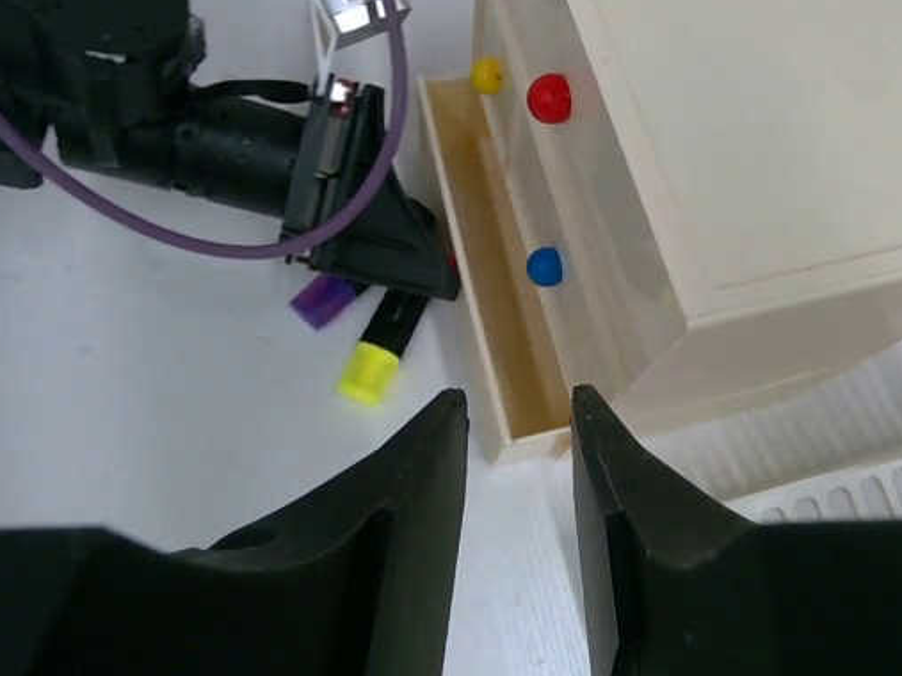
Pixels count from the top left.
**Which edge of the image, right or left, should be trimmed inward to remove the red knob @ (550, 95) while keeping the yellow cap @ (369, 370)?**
Right

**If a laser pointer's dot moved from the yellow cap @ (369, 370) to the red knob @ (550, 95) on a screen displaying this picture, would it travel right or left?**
Right

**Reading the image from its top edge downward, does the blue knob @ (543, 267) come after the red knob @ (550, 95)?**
Yes

